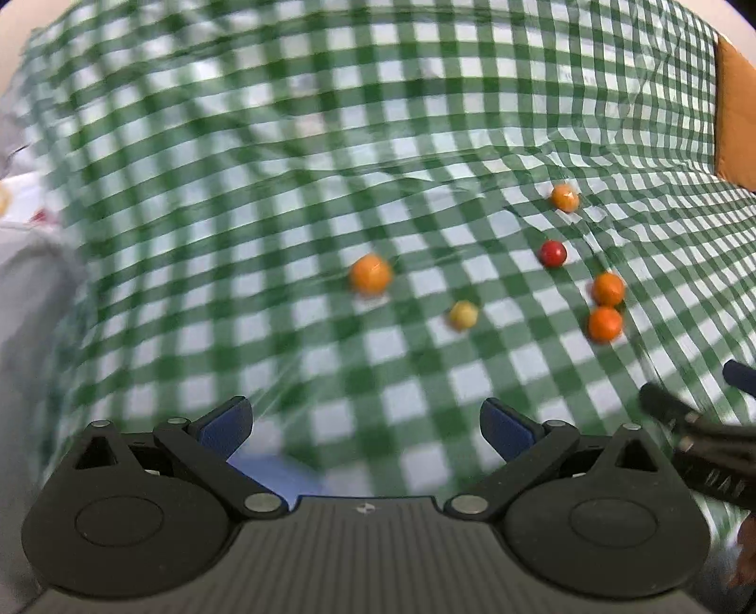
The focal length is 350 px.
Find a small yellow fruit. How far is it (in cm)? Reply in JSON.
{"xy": [463, 316], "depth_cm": 30.5}
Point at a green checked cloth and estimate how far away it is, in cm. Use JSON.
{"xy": [227, 152], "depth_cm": 39.7}
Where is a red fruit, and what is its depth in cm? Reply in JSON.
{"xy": [552, 254], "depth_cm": 33.9}
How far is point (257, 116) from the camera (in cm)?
38.3
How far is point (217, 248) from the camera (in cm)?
39.7
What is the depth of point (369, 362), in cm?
29.9
